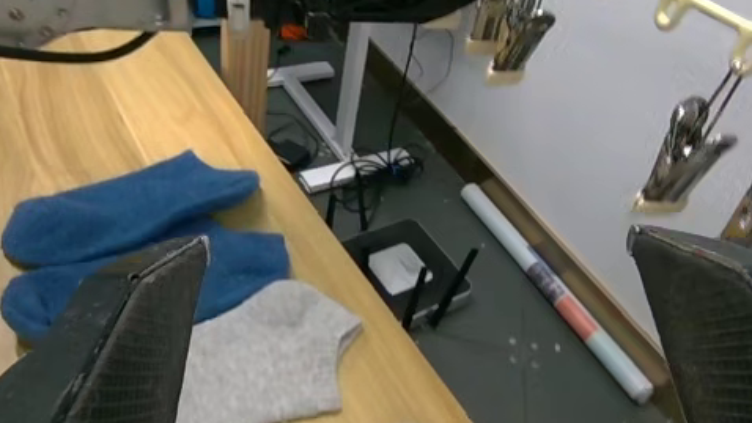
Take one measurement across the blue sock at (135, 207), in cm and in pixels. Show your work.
Real size ≈ 18.5 cm
Edge pixels: (4, 248), (252, 172)
Apparent size = sqrt((252 - 4)^2 + (248 - 172)^2) = 259 px
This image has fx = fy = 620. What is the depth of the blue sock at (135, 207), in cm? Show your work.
Distance = focal length * real size / apparent size = 620 * 18.5 / 259 = 44.3 cm
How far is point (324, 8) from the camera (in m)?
0.33
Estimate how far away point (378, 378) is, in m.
0.39
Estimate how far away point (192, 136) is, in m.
0.56
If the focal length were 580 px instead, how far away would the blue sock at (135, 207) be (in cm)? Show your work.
Distance = focal length * real size / apparent size = 580 * 18.5 / 259 = 41.4 cm
